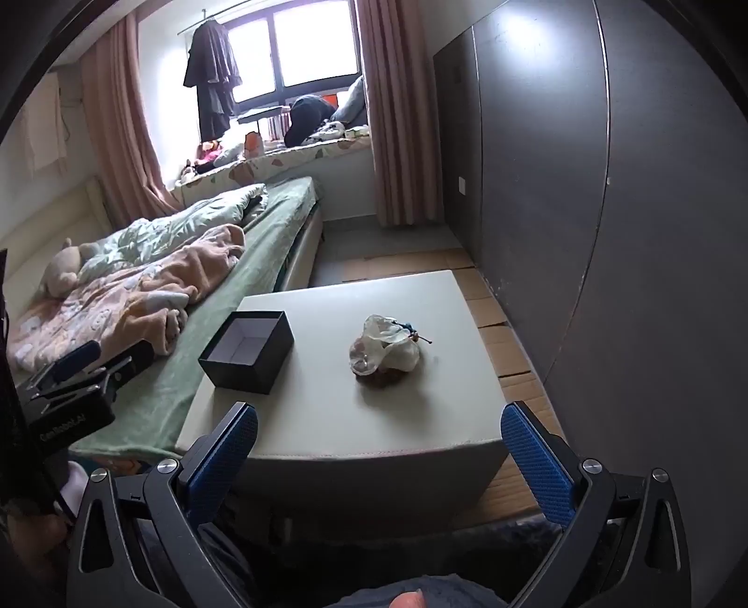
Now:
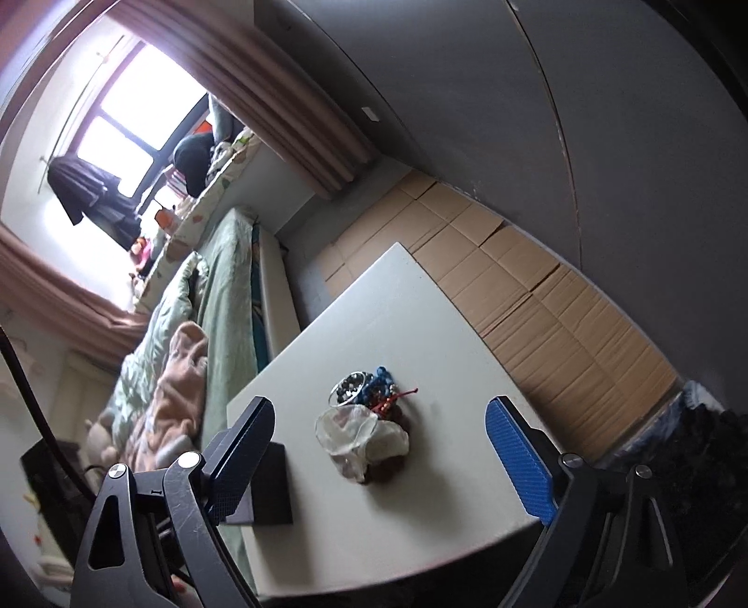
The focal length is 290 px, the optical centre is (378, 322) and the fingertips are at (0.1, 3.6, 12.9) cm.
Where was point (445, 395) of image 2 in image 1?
[446, 356]
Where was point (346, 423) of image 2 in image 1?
[384, 330]
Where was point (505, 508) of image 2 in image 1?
[466, 430]
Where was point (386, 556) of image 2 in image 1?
[355, 438]
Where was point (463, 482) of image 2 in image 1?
[440, 406]
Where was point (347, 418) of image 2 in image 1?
[386, 328]
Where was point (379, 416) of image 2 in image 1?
[410, 336]
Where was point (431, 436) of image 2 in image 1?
[427, 373]
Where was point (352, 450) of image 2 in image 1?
[383, 343]
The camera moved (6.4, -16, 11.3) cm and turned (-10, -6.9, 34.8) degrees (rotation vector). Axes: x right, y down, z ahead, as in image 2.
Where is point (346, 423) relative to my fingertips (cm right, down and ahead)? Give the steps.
Same point in image 1: (384, 330)
Lens distortion: small
Without the rotation = (384, 330) rotated by (10, 6.9, -34.8) degrees = (406, 266)
Shift in y = 266 - 423 = -157 px
Pixels from centre = 266 - 322 = -56 px
Depth = (focal length * move down - pixels from centre * move ahead) / shift = (290 * (-16) - (-56) * 11.3) / (-157) = (-4640 - (-632.8)) / (-157) = -4007.2 / (-157) = 25.5 cm
Right of the camera ~ -2.9 cm
Down from the camera ~ 9.3 cm
Offset = (right, down, depth) - fingertips = (-2.9, 9.3, 25.5) - (0.1, 3.6, 12.9) = (-3.0, 5.7, 12.6) cm
If I closed now, would that point be between the fingertips? no
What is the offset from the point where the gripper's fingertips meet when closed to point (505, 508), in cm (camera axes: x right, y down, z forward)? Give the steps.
Same point in image 1: (466, 430)
Lens distortion: too large to triangulate
Depth by eye ~ 17.4 cm
Right of the camera ~ 9.9 cm
Down from the camera ~ 14.5 cm
Offset = (right, down, depth) - fingertips = (9.9, 14.5, 17.4) - (0.1, 3.6, 12.9) = (9.8, 10.9, 4.5) cm
If I closed now, would that point be between the fingertips? no
